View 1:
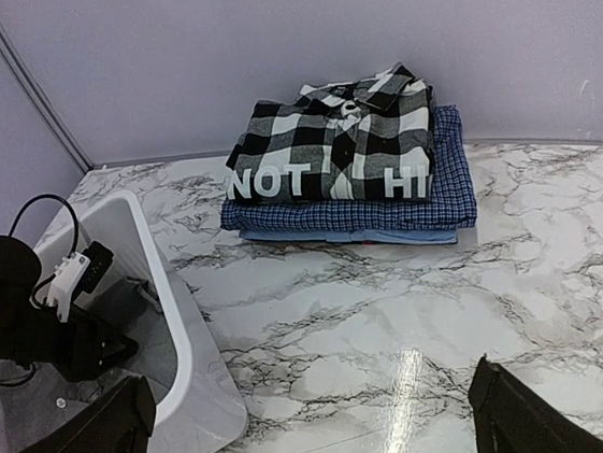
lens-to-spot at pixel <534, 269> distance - 35.7 centimeters.
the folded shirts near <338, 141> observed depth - 39.9 centimeters.
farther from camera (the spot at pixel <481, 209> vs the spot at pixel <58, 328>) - The spot at pixel <481, 209>.
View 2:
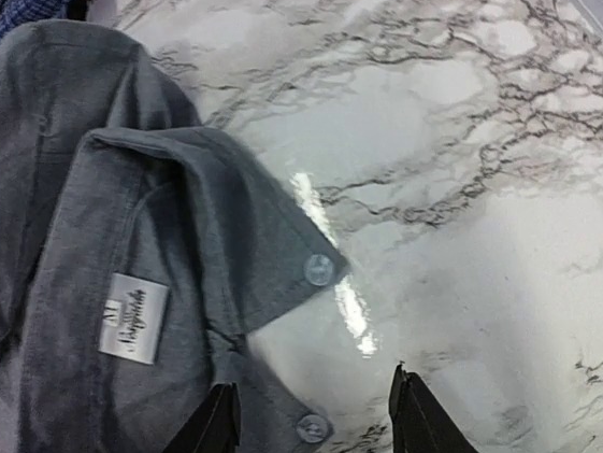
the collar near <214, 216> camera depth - 13.5 centimeters.
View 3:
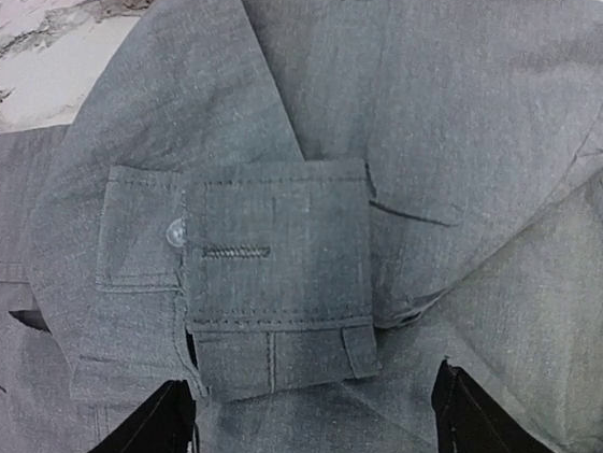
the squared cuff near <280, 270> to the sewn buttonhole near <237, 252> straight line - 1.5 centimeters.
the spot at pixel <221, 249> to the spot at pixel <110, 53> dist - 16.5 centimeters.
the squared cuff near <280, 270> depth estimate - 11.8 centimeters.
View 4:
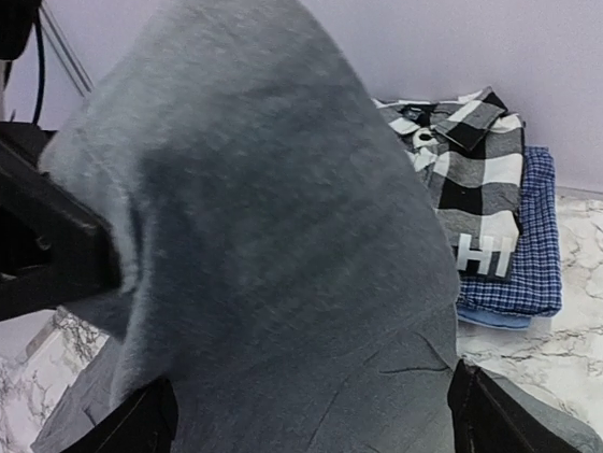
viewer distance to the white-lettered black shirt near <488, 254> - 26.0 centimeters.
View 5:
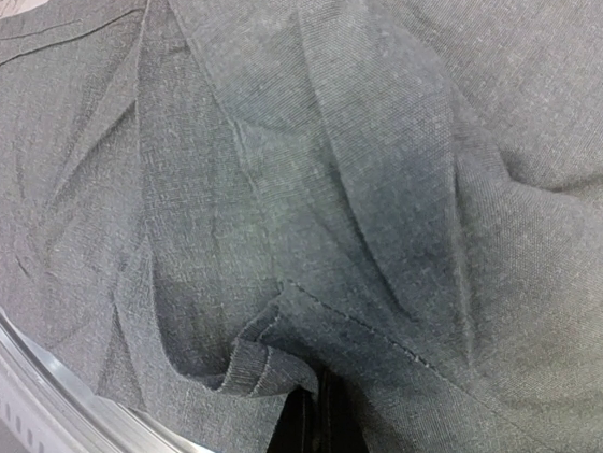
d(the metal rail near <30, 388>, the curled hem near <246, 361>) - 13.5 centimeters.
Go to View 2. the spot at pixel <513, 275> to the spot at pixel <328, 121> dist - 10.0 centimeters.
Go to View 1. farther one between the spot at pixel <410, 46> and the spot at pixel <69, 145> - The spot at pixel <69, 145>.
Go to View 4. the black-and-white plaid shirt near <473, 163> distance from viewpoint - 32.0 centimeters.
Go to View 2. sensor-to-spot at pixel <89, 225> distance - 12.6 centimeters.
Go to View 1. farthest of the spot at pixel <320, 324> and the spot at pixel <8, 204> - The spot at pixel <8, 204>.
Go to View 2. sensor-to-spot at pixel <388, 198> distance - 14.4 centimeters.
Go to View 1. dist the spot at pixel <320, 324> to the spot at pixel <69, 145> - 81.6 centimeters.
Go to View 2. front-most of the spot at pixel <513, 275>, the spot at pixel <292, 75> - The spot at pixel <513, 275>.
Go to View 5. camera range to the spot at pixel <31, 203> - 12.3 centimeters.
